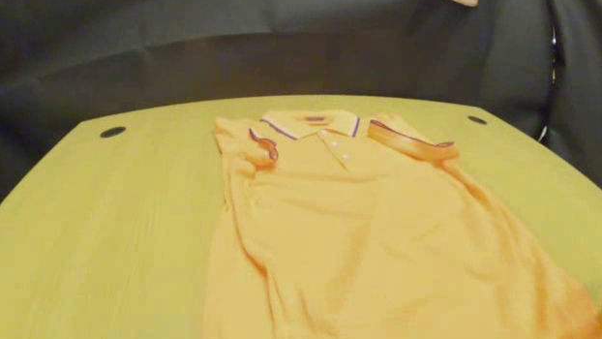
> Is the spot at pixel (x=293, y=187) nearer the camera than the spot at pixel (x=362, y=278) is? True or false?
False.
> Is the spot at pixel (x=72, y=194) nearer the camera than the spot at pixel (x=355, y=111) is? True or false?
True.
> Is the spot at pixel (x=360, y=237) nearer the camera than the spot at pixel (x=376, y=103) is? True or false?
True.
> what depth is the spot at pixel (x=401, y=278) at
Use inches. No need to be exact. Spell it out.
Nine inches.
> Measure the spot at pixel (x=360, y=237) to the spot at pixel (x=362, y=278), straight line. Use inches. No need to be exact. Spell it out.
Two inches.
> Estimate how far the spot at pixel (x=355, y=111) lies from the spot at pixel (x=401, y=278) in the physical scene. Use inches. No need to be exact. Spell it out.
Twenty inches.
